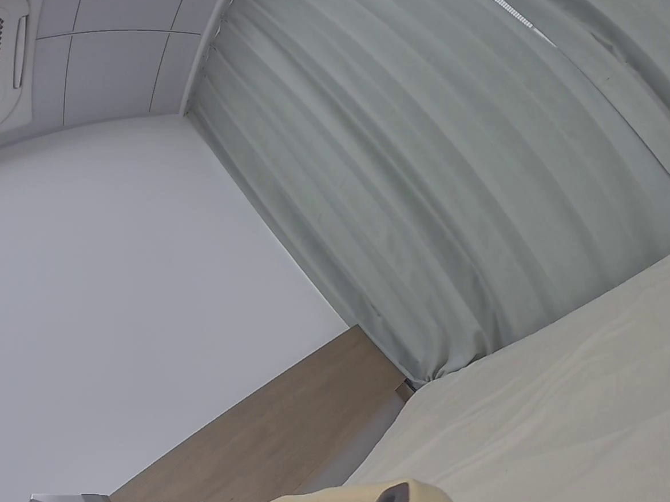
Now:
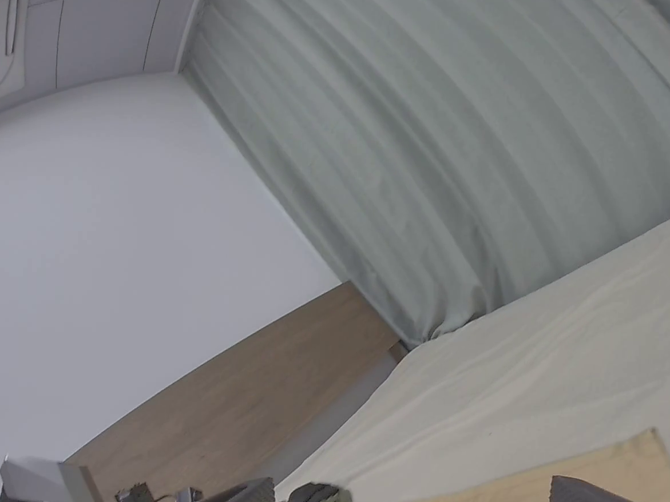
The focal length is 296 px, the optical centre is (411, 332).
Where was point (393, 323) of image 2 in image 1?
[399, 364]
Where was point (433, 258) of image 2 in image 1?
[437, 305]
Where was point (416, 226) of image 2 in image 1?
[420, 276]
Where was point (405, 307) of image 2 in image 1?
[411, 349]
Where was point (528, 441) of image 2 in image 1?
[538, 474]
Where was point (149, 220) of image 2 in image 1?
[164, 268]
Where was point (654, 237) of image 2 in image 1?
[634, 287]
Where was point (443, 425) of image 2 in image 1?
[464, 462]
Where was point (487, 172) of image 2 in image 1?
[486, 229]
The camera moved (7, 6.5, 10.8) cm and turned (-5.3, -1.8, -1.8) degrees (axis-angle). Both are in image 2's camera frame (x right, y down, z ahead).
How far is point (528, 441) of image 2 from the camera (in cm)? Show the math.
Match in image 1: (538, 474)
Lens distortion: too large to triangulate
Depth by eye ≈ 36.0 cm
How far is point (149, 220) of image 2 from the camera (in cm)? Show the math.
Match in image 1: (164, 268)
Lens distortion: too large to triangulate
Depth by eye ≈ 99.7 cm
